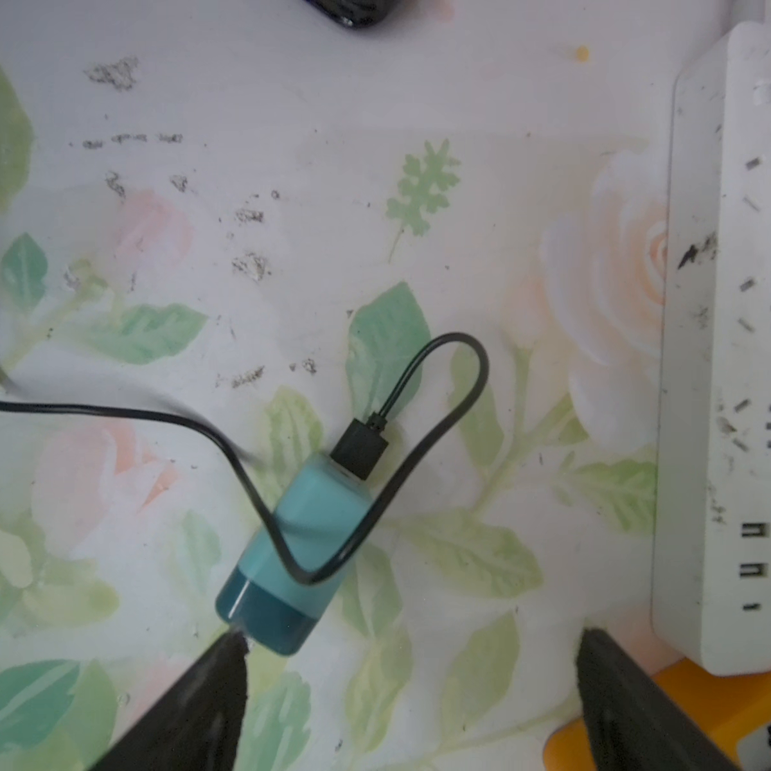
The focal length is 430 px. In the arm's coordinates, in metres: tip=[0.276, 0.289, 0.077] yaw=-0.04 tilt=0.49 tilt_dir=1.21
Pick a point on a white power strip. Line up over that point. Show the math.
White power strip: at (743, 110)
Spot straight below the gripper: (385, 546)
Offset right in the image ≈ 0.128 m
Offset up in the image ≈ 0.152 m
Image right, in the arm's axes = (cos(yaw), sin(yaw)) = (cos(-0.04), sin(-0.04)) = (0.999, -0.040)
Image up, in the arm's axes = (-sin(yaw), cos(yaw)) = (0.040, 0.999)
Move = offset right * image right + offset up * image up = 0.128 * (0.999, -0.040) + 0.152 * (0.040, 0.999) = (0.134, 0.147) m
Goal = tip + move = (0.276, 0.289) + (0.134, 0.147) = (0.410, 0.436) m
Length of the move = sqrt(0.134^2 + 0.147^2) = 0.199 m
Lined up before moving (within 0.02 m)? 0.199 >= 0.02, so no
